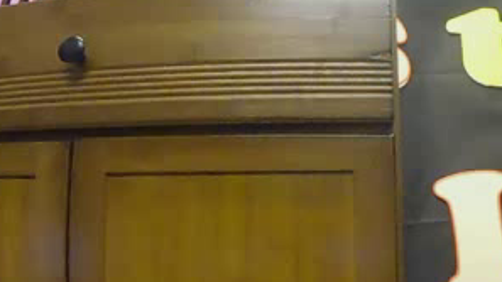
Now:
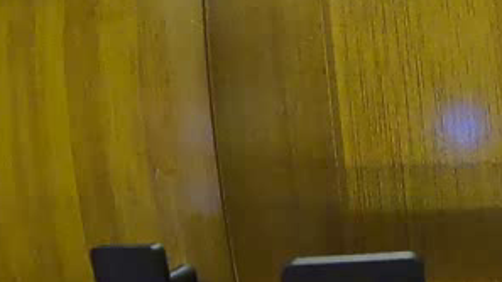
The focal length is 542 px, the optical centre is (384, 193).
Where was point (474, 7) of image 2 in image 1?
[144, 258]
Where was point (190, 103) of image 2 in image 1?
[38, 280]
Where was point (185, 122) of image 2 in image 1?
out of view
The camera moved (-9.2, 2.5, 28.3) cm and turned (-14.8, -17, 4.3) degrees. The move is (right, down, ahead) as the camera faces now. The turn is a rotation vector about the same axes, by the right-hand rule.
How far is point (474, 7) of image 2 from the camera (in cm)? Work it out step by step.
In image 1: (144, 258)
Lens distortion: too large to triangulate
Depth ≈ 16.0 cm
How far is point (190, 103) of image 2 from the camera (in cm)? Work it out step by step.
In image 1: (38, 280)
Lens distortion: too large to triangulate
Depth ≈ 18.0 cm
